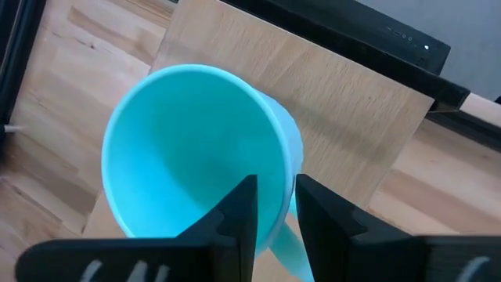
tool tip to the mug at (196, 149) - 6 cm
